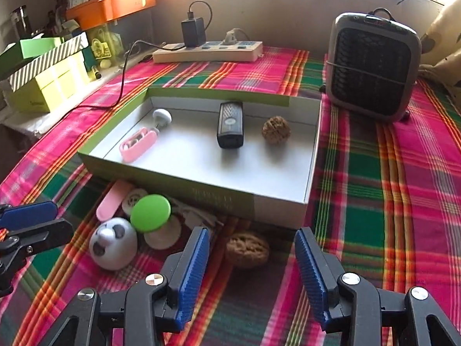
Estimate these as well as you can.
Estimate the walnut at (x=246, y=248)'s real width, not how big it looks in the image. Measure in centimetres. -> 2.8
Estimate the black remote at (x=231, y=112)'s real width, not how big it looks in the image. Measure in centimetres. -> 2.6
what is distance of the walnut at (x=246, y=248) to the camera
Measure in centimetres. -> 15.1
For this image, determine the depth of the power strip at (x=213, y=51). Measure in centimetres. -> 44.7
